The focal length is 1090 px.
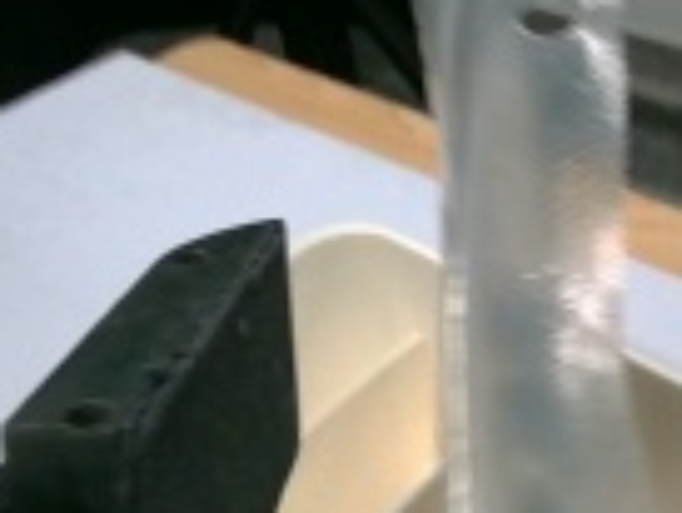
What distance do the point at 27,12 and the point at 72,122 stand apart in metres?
1.09

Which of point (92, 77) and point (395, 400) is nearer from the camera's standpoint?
point (395, 400)

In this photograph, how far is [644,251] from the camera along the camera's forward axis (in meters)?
0.50

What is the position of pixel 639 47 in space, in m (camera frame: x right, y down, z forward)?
(0.474, -0.332, 1.657)

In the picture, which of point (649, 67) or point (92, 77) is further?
point (649, 67)

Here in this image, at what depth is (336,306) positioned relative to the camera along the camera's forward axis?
1.295ft

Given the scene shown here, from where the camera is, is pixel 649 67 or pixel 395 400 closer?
pixel 395 400

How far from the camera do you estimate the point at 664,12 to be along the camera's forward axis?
5.228 feet

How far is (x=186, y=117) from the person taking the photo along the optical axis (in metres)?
0.65

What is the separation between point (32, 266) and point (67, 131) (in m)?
0.12

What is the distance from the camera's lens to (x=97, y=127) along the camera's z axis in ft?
2.17

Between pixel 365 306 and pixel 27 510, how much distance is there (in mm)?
324

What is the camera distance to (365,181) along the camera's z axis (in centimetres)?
56.4

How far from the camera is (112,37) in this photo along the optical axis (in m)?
1.80

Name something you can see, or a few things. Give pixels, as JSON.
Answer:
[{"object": "bag", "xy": [540, 376]}]

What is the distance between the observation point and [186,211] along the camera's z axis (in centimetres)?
57.6

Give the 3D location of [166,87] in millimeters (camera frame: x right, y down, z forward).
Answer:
(-101, -103, 682)
